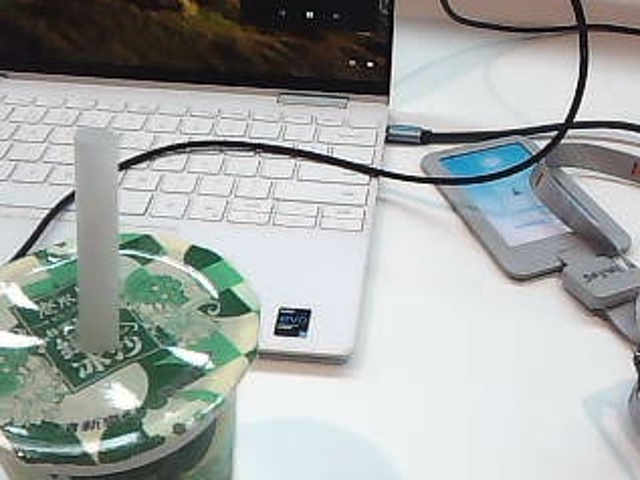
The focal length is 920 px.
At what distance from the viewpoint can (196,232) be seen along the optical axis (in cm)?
43.6

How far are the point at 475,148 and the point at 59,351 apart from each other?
0.30 meters

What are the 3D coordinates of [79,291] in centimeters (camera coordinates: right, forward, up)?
(-6.5, 25.2, -1.4)

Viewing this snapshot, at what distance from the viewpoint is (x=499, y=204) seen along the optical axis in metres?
0.45

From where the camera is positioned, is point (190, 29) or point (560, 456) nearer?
point (560, 456)

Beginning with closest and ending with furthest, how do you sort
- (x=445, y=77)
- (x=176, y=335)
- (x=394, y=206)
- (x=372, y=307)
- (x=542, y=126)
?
(x=176, y=335) → (x=372, y=307) → (x=394, y=206) → (x=542, y=126) → (x=445, y=77)

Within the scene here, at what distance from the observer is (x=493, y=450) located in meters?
0.34

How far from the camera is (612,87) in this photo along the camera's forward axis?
0.55 m

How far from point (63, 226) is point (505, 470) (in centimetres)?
23.6

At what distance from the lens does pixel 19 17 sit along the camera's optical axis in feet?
1.80

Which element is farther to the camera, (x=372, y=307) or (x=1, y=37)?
(x=1, y=37)

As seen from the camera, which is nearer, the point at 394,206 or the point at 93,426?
the point at 93,426

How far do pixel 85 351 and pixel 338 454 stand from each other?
122 mm

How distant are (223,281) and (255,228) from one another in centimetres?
16.0

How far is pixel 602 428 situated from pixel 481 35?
33.5cm

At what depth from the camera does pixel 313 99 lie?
53.1 cm

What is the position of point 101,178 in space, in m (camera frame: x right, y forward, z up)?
(-0.054, 0.232, 0.015)

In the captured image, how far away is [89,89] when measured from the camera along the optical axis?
0.54 m

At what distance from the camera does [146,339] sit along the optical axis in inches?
10.28

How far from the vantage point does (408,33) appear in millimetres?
614

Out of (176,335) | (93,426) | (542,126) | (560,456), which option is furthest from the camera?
(542,126)

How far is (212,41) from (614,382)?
30.3cm

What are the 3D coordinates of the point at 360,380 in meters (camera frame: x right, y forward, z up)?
(0.016, 0.372, -0.057)
